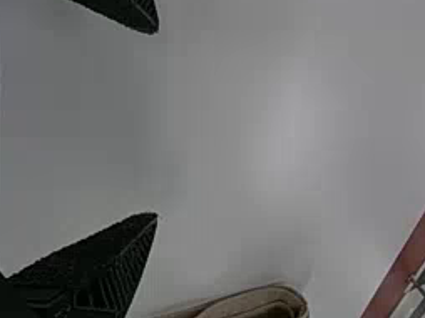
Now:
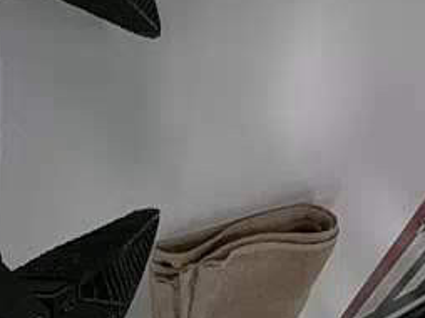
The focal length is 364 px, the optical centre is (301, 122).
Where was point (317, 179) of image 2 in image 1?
[272, 256]
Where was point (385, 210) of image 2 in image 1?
[349, 280]
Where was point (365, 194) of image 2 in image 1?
[325, 267]
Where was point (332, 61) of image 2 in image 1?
[275, 152]
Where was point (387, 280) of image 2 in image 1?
out of view
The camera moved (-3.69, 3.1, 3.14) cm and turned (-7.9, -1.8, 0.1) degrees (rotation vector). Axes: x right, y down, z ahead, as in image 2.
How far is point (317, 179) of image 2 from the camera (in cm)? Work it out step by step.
In image 1: (272, 256)
Lens distortion: small
Corrected for the turn = (272, 256) rotated by (7.9, 1.8, -0.1) degrees = (285, 201)
Shift in x = 285 - 317 = -32 px
Pixels from centre = 285 - 301 = -16 px
Depth = (focal length * move right - pixels from centre * move ahead) / shift = (364 * (-3.69) - (-16) * 3.14) / (-32) = (-1343.16 - (-50.24)) / (-32) = -1292.92 / (-32) = 40.4 cm
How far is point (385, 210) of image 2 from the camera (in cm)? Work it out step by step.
In image 1: (349, 280)
Lens distortion: small
Corrected for the turn = (349, 280) rotated by (7.9, 1.8, -0.1) degrees = (358, 224)
Shift in x = 358 - 385 = -27 px
Pixels from centre = 358 - 301 = 57 px
Depth = (focal length * move right - pixels from centre * move ahead) / shift = (364 * (-3.69) - 57 * 3.14) / (-27) = (-1343.16 - 178.98) / (-27) = -1522.14 / (-27) = 56.4 cm
